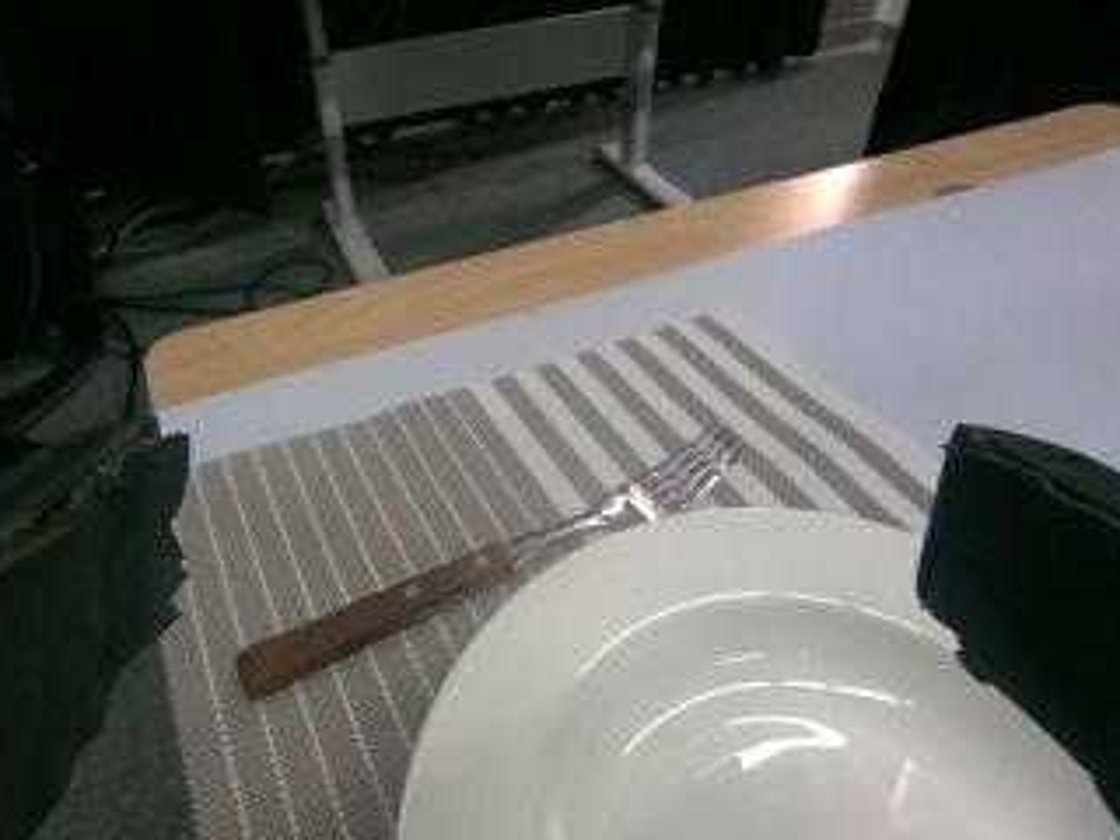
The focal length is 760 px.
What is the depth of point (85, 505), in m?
0.07
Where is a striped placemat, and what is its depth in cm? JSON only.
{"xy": [435, 474], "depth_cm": 31.6}
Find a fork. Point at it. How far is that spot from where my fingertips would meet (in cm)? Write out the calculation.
Where the fingertips would meet: pixel (540, 471), depth: about 11.4 cm
Fork: pixel (505, 558), depth: about 27.4 cm
Ahead = object depth - fingertip depth = 27.4 - 11.4 = 16.0 cm
Right of the fingertips: about 0.1 cm
Down from the fingertips: about 4.2 cm
Total distance = sqrt(ahead^2 + right^2 + down^2) = sqrt(16.0^2 + 0.1^2 + 4.2^2) = 16.5 cm
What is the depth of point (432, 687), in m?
0.25
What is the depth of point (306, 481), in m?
0.32
